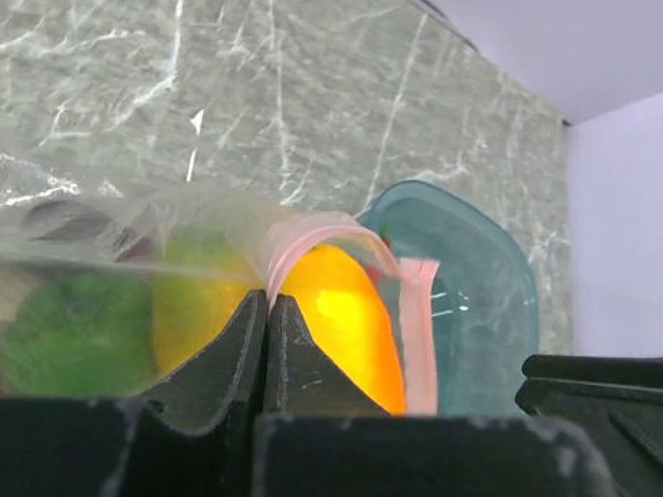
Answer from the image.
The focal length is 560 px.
Input: From this vantage point, how far off is the point at (473, 401), in centimeters? Leave out the unit.
Output: 63.7
Input: Which is closer: the point at (588, 73), the point at (124, 7)?
Output: point at (124, 7)
Input: Please determine how far apart the point at (547, 203) and the point at (632, 276) are. [centimeters] Leave out the unit.
Output: 15.4
Input: Estimate how far from the lens the point at (130, 17) is. [centimeters] Leave out the unit.
Output: 45.1
Input: How far does the camera sit from the point at (547, 203), in centimeters? Leave out the unit.
Output: 83.1
Input: The point at (632, 276) is how far from the camera, in centimeters? Leave out the unit.
Output: 81.4
